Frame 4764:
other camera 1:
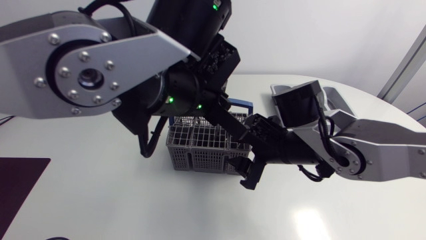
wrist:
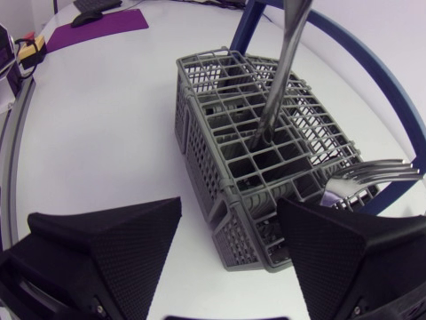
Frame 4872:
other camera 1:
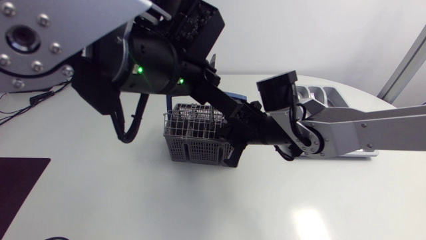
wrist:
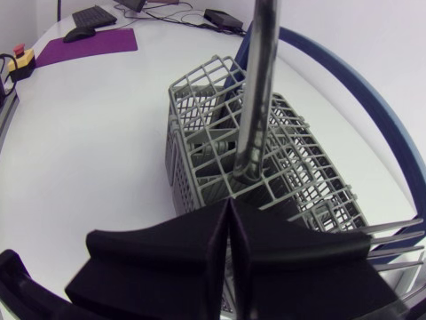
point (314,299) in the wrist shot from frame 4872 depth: 1.2 in
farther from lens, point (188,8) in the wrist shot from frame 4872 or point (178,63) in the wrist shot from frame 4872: Point (188,8) in the wrist shot from frame 4872
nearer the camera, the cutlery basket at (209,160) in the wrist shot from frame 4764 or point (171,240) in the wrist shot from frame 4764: Point (171,240) in the wrist shot from frame 4764
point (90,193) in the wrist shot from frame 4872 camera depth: 9.0 in
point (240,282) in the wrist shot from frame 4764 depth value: 7.8 in
